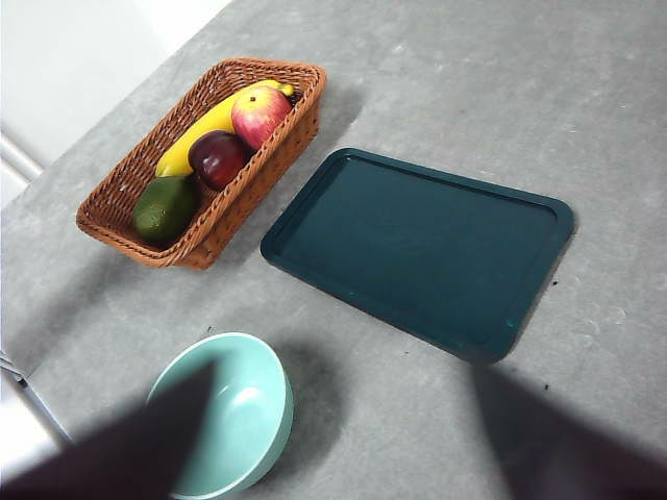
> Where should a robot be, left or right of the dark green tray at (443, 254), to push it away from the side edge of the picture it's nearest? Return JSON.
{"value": "right"}
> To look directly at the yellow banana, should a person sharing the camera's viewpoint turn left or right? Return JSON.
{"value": "left"}
